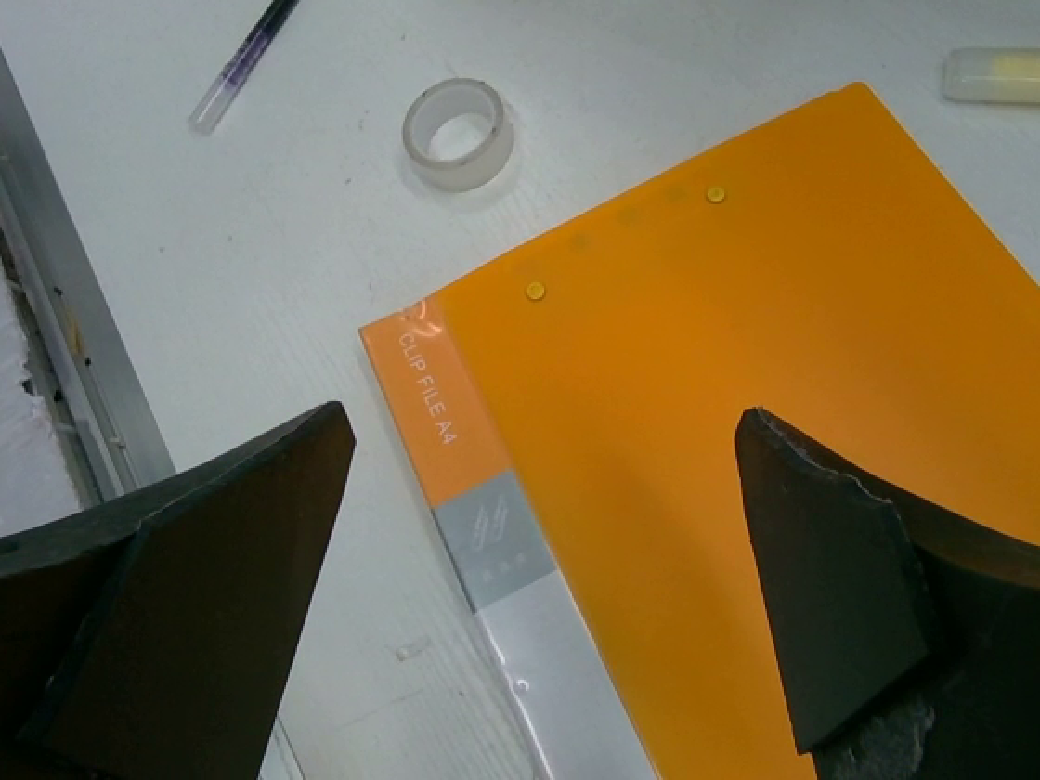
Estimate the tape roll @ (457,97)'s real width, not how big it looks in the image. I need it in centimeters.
4.9 centimeters.
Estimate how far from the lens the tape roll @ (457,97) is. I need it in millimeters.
352 millimeters.
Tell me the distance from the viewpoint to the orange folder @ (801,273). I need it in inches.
11.6 inches.
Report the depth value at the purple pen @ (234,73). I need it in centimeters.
39.3 centimeters.
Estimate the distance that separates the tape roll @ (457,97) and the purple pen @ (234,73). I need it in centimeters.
13.7 centimeters.
